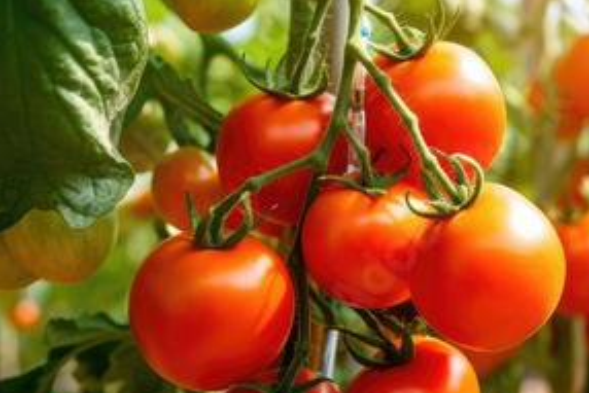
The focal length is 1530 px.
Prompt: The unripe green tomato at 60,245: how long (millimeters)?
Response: approximately 52 mm

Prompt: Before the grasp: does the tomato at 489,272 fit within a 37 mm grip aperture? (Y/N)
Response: N

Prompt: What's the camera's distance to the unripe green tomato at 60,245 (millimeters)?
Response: approximately 739 mm

